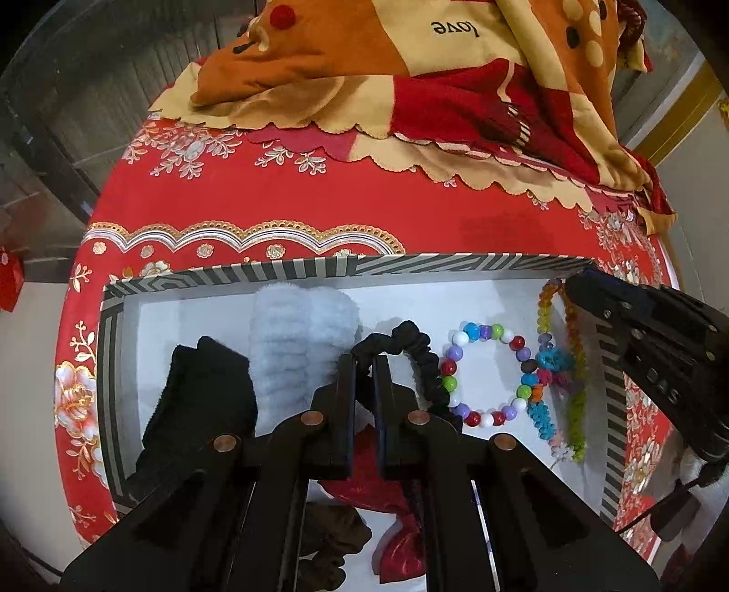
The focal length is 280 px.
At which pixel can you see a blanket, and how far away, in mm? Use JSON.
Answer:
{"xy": [410, 68], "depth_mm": 207}

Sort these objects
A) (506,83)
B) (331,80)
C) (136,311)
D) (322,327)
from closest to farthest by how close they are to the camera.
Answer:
(322,327) < (136,311) < (331,80) < (506,83)

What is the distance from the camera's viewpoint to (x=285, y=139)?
0.198 m

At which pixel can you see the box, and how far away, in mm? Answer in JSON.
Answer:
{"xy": [301, 269], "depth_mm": 134}

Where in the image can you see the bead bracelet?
(490,376)

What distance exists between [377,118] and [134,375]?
261mm

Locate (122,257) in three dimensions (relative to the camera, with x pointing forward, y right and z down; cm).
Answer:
(15.3, -17.9, -3.1)

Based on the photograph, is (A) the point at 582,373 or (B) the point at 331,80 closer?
(A) the point at 582,373

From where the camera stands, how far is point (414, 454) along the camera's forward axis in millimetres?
67

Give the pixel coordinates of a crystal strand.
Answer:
[572,360]

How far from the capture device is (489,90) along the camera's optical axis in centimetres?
22.2

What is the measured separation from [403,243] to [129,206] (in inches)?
8.77

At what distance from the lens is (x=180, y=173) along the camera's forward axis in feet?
0.598

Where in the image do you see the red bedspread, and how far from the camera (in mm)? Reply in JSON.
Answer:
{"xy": [292, 191], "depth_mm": 185}

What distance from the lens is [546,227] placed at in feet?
0.680

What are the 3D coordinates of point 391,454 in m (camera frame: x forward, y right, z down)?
(0.066, 0.008, 0.042)

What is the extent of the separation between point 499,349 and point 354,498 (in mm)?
123

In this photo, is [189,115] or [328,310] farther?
[189,115]

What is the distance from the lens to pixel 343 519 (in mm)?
110

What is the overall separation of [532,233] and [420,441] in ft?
0.676

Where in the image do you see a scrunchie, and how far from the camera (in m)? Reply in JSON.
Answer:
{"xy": [419, 355], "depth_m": 0.147}

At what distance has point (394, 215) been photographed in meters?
0.187

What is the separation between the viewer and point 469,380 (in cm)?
15.3
